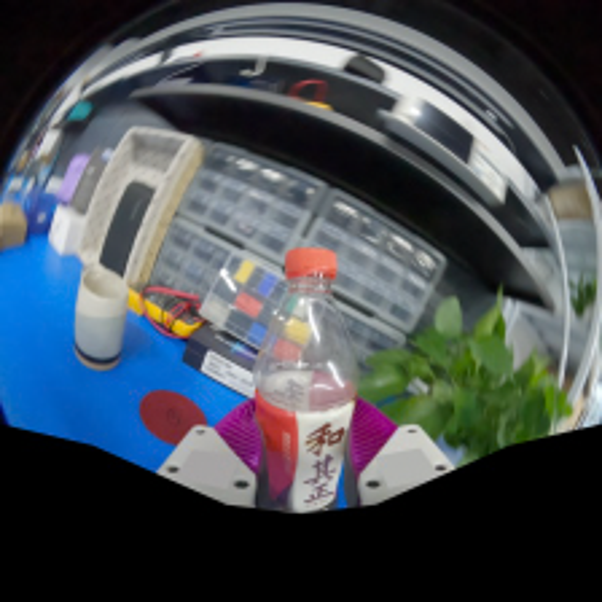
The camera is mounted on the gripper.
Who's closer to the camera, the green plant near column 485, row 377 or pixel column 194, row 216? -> The green plant near column 485, row 377 is nearer the lens.
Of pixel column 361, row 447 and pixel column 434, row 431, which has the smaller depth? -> I'd say pixel column 361, row 447.
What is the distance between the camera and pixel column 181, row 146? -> 36.1 cm from the camera.
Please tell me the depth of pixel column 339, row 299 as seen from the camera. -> The depth is 44.9 cm.
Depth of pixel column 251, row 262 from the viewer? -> Maybe 40.8 cm.
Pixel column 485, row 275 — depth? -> About 50.5 cm.
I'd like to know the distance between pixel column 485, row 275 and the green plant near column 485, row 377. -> 36.3 cm or so.
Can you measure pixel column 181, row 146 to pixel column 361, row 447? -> I get 55.0 cm.
